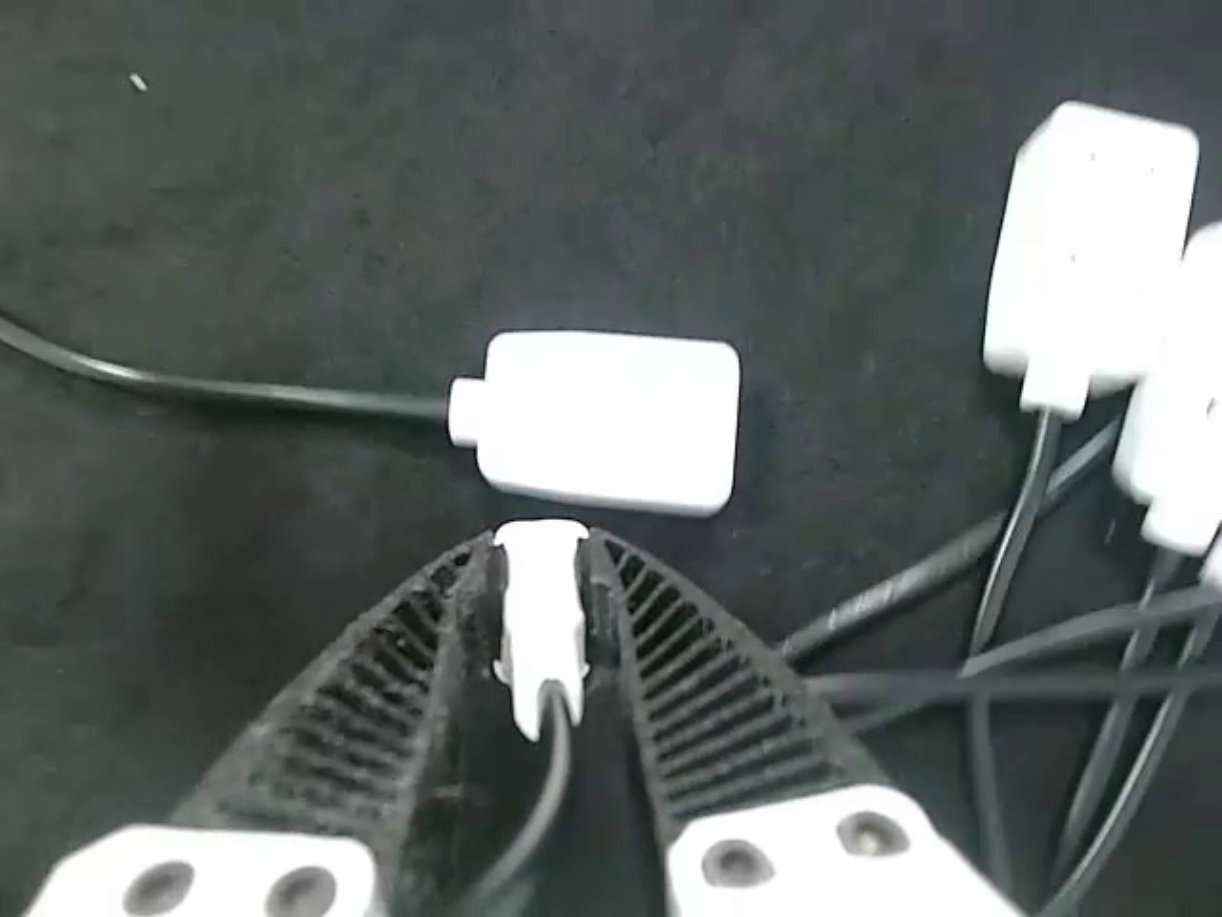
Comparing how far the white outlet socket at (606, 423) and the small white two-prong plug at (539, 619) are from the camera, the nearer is the small white two-prong plug.
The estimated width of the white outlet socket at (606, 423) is 3 centimetres.
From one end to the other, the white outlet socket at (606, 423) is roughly 6 centimetres.
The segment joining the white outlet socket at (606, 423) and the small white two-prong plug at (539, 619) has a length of 5 centimetres.
